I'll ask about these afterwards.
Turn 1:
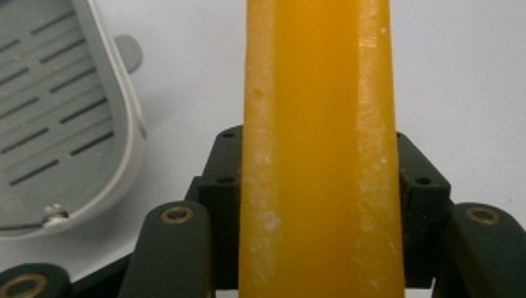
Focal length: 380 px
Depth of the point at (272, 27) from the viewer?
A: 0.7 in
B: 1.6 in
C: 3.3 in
C
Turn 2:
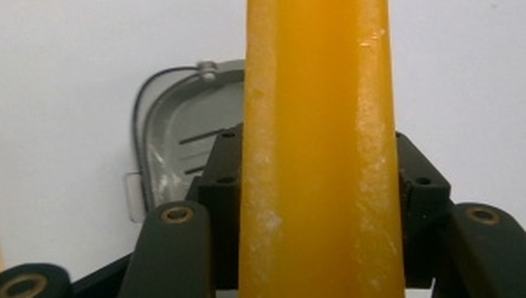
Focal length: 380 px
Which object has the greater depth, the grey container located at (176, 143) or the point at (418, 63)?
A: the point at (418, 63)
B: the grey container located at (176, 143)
A
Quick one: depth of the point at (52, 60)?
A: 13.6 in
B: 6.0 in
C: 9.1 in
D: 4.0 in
C
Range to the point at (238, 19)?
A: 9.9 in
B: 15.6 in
A
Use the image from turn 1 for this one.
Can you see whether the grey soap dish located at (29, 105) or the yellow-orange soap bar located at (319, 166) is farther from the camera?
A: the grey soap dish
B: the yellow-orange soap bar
A
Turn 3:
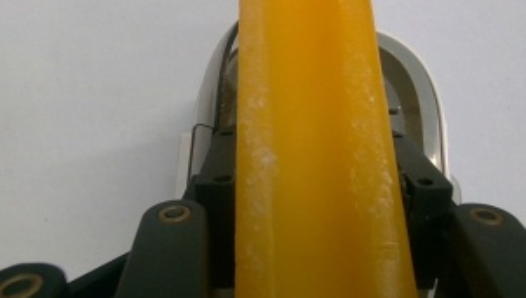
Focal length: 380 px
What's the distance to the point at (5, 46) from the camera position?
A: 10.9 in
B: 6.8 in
B
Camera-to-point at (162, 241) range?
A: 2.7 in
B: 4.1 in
A
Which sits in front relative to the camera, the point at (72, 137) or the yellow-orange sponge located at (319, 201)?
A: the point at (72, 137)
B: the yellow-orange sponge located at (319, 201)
B
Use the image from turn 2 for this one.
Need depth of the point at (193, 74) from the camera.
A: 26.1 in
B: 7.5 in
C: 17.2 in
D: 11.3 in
B
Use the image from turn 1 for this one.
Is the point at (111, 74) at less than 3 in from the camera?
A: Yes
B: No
B
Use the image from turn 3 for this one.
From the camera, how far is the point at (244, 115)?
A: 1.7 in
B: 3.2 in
B
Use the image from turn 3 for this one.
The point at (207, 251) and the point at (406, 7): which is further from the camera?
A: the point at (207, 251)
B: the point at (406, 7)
B
